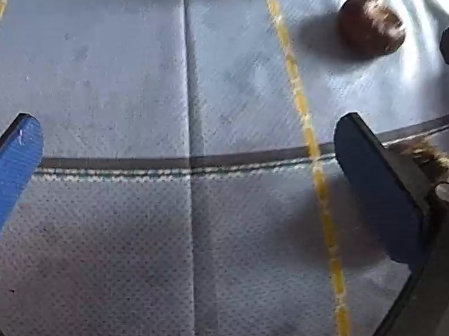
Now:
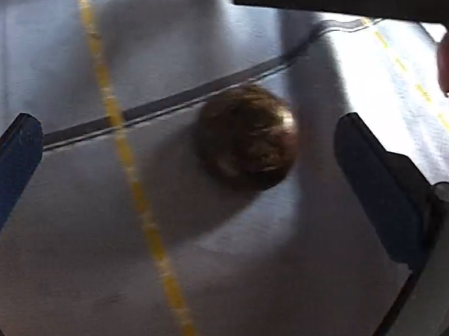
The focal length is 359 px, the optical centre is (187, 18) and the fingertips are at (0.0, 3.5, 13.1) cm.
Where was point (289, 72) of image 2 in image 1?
out of view
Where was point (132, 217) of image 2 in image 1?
[320, 250]
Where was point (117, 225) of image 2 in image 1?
[301, 257]
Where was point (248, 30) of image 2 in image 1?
[422, 88]
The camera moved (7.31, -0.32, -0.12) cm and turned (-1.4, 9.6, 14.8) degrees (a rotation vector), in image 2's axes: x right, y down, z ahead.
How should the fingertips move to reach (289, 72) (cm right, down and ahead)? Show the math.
In image 1: out of view, so can't triangulate
Depth ≈ 16.8 cm
Right of the camera ≈ 5.0 cm
Down from the camera ≈ 2.7 cm
From the fingertips = (right, down, depth) − fingertips = (5.0, 2.7, 16.8) − (0.0, 3.5, 13.1) = (5.0, -0.8, 3.7) cm
Between the fingers? no
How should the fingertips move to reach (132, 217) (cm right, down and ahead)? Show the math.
In image 1: (320, 250)
Lens distortion: too large to triangulate
Depth ≈ 12.0 cm
Right of the camera ≈ -2.1 cm
Down from the camera ≈ 7.6 cm
From the fingertips = (right, down, depth) − fingertips = (-2.1, 7.6, 12.0) − (0.0, 3.5, 13.1) = (-2.1, 4.1, -1.1) cm
Between the fingers? no
